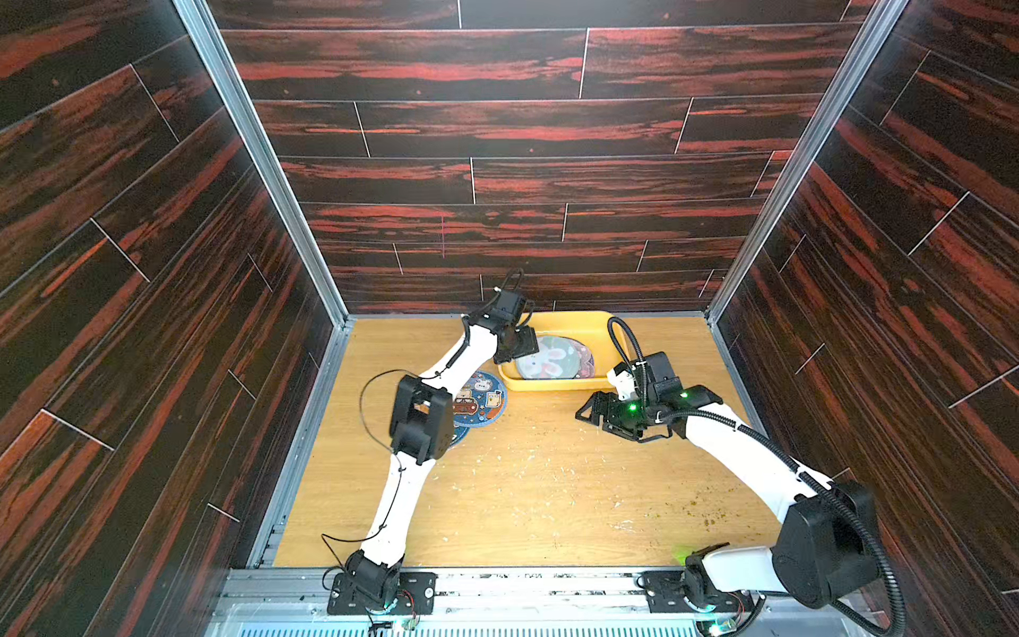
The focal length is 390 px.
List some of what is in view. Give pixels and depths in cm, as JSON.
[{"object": "aluminium front rail", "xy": [245, 603], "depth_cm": 74.0}]
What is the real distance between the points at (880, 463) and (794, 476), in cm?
41.0
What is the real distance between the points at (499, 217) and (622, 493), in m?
0.721
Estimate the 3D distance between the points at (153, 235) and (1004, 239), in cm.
121.6
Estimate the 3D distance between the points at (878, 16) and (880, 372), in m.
0.616
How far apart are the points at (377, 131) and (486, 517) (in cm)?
85.5
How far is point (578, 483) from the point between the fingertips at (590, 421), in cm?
15.6
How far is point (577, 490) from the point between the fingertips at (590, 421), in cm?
16.7
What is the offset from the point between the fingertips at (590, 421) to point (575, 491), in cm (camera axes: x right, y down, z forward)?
-2.8, 16.2, 3.3
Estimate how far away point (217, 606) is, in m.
0.740
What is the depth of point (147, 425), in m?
0.600
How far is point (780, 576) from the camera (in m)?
0.469
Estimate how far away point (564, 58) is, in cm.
71.5
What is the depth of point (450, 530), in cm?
83.2
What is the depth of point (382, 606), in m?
0.667
